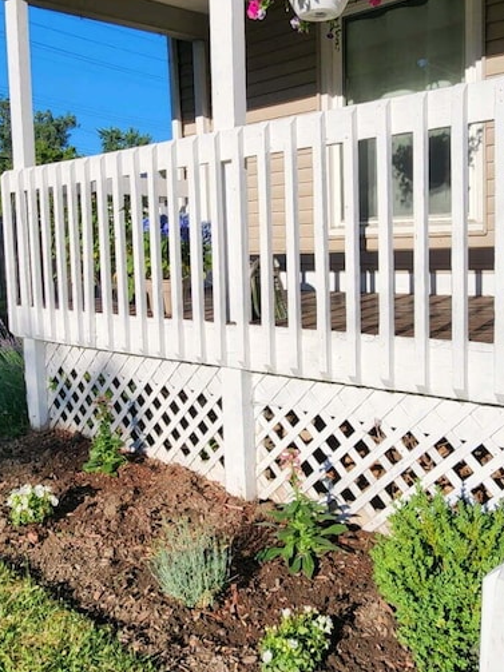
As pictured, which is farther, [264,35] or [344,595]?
[264,35]

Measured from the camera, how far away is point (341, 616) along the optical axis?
2644 mm

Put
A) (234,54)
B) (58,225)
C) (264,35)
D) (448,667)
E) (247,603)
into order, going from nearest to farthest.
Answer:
(448,667) < (247,603) < (234,54) < (58,225) < (264,35)

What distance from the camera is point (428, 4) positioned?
4.85 m

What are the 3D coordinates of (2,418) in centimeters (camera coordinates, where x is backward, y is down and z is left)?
(-541, 62, 189)

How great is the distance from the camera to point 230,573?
2.92 m

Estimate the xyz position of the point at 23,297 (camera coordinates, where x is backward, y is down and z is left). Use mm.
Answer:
(-4950, -273, 1596)

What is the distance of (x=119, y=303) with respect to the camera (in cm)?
406

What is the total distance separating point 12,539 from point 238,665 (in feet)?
4.86

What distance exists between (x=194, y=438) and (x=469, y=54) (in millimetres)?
3017

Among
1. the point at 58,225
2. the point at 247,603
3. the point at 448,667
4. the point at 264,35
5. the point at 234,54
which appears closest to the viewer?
the point at 448,667

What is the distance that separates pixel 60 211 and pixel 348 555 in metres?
2.62

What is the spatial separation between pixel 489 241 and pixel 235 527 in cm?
250

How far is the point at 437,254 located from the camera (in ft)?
15.9

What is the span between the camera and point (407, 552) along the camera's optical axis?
7.52ft

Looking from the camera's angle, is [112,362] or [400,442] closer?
[400,442]

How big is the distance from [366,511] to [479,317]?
107cm

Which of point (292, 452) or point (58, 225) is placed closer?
point (292, 452)

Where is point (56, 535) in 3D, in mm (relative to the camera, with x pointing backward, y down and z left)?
(-3428, 942, 928)

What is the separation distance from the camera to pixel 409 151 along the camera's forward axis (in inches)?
195

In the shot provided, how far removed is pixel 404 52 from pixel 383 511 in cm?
332

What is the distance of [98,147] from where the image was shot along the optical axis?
40.3 metres

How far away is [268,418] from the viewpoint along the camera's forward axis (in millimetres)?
3864
